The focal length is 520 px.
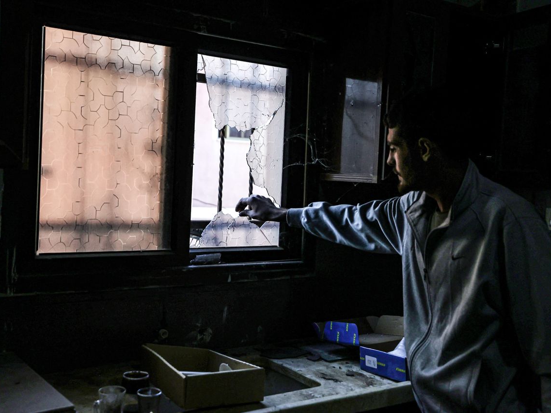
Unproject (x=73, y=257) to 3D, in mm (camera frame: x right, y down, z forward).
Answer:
(-662, 168, 1722)

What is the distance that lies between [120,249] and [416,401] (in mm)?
1103

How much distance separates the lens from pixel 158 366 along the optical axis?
1.55 metres

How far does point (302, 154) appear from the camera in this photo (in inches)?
86.5

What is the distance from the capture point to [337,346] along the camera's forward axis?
2085 millimetres

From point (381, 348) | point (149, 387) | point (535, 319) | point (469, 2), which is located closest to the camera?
point (535, 319)

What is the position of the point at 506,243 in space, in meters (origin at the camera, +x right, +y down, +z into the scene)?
(0.59, 0.09, 1.34)

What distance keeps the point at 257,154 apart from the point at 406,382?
103 centimetres

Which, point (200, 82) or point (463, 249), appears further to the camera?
point (200, 82)

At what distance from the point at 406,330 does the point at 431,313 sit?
0.12 m

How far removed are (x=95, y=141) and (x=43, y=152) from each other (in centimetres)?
17

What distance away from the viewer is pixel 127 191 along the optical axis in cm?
184

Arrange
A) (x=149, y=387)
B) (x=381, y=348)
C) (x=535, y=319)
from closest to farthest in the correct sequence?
(x=535, y=319)
(x=149, y=387)
(x=381, y=348)

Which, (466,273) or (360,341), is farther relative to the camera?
(360,341)

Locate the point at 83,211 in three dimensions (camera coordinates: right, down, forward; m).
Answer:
(-0.65, 0.02, 1.77)

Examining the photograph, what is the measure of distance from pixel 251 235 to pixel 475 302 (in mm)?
1007

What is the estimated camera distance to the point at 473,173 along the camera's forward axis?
1471mm

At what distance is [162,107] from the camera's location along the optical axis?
1.89 metres

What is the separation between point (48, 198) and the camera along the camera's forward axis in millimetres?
1705

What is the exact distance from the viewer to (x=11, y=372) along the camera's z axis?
1.41 m

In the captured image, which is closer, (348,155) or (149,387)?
(149,387)

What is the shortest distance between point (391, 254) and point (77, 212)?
145 centimetres

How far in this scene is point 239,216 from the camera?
6.89 ft
